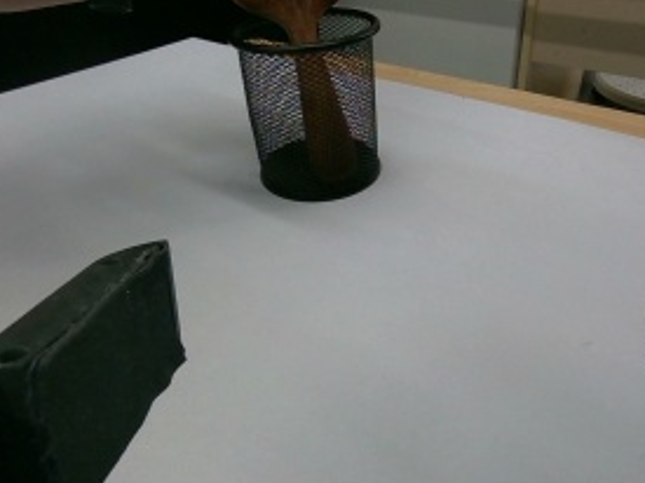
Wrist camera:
The spot at column 557, row 36 — depth (mm)?
Answer: 1326 millimetres
The spot at column 610, row 223 — depth (mm)?
Answer: 281 millimetres
The spot at column 1, row 71 — depth (mm)?
Answer: 836 millimetres
The spot at column 85, row 348 — depth (mm)?
Answer: 71 millimetres
The spot at column 66, row 266 — depth (mm)?
Answer: 295 millimetres
The spot at column 554, row 8 — depth (mm)?
Answer: 1292 millimetres
Along the viewing direction, how far away is the spot at column 580, row 8 (mm)?
Answer: 1248 millimetres
What's the spatial distance between the spot at column 610, row 223 and the spot at column 1, row 71 (mm)?
Answer: 909 millimetres
